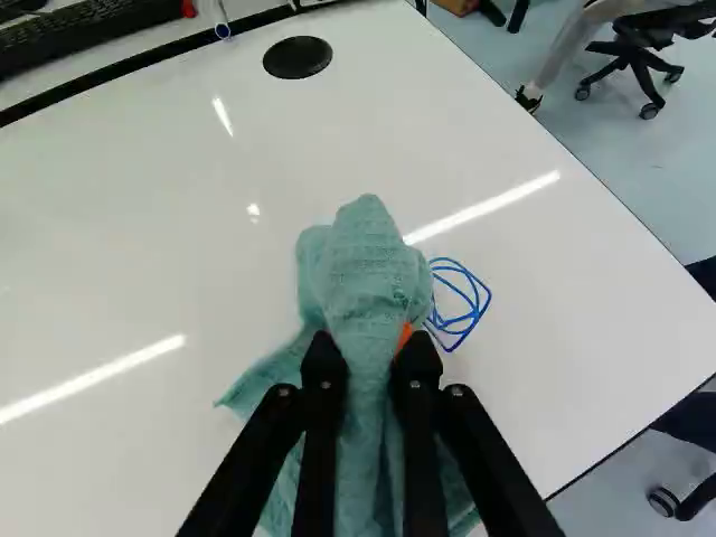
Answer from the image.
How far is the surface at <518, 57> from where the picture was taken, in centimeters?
Roughly 155.6 centimeters from the viewpoint.
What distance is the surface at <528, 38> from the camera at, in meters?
I'd estimate 1.620 meters.
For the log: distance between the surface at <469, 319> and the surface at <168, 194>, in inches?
Around 12.3 inches, point to point.
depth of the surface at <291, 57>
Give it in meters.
It's 0.342 meters away.
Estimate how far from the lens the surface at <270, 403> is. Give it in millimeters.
Roughly 118 millimeters from the viewpoint.
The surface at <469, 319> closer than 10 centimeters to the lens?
No.
